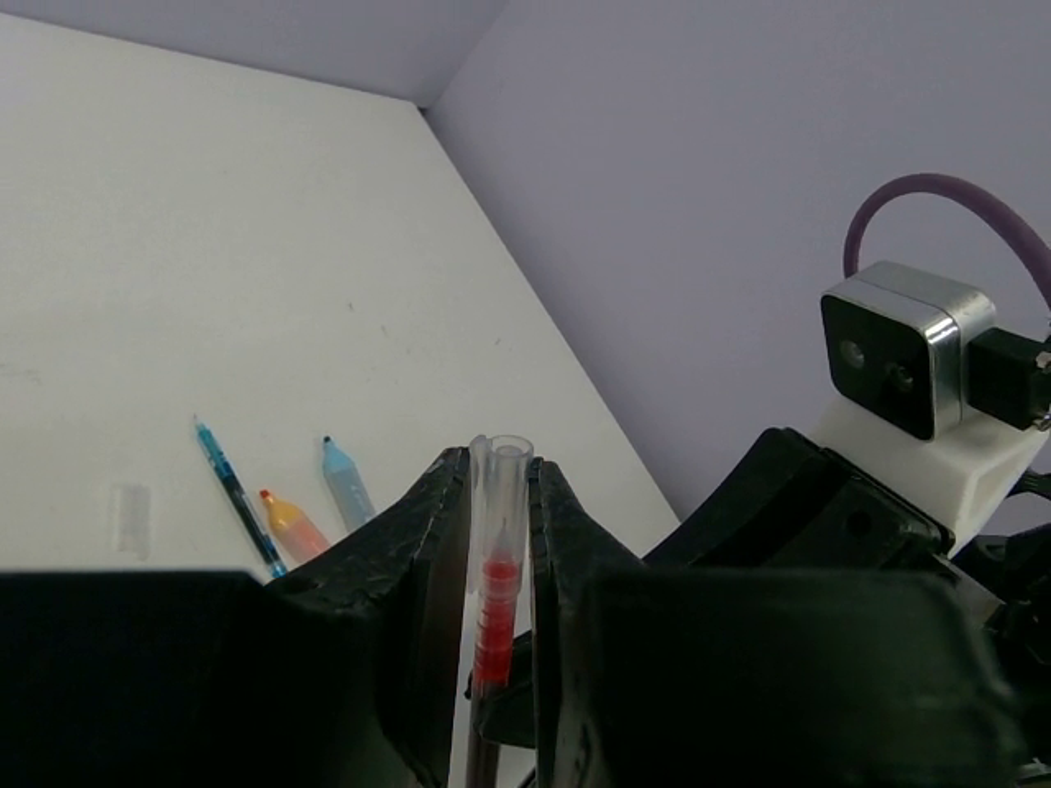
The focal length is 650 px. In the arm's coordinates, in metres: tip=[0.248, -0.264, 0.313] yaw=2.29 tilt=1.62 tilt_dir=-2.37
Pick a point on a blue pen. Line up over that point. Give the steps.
Blue pen: at (209, 444)
Spot straight below the gripper: (117, 746)
Offset right in the image ≈ -0.019 m (measured in the arm's xy plane; from this camera angle, the point appears right of the landing spot)
Offset up in the image ≈ 0.177 m
Image right, in the arm's axes = (cos(yaw), sin(yaw)) = (cos(2.29), sin(2.29)) = (-0.659, 0.752)
Image up, in the arm's axes = (-sin(yaw), cos(yaw)) = (-0.752, -0.659)
Move = offset right × image right + offset up × image up = -0.019 × (-0.659, 0.752) + 0.177 × (-0.752, -0.659) = (-0.121, -0.131) m
Goal = tip + move = (0.248, -0.264) + (-0.121, -0.131) = (0.127, -0.395) m
Distance to move = √((-0.121)² + (-0.131)²) = 0.178 m
Lined up to begin with (within 0.02 m)? 0.178 ≥ 0.02, so no
